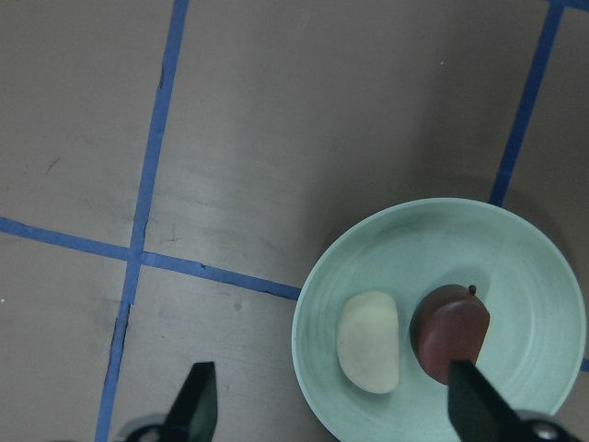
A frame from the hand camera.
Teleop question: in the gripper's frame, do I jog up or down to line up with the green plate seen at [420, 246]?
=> up
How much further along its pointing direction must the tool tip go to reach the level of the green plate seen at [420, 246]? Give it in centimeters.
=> ~14.5 centimeters
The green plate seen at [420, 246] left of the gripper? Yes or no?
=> no
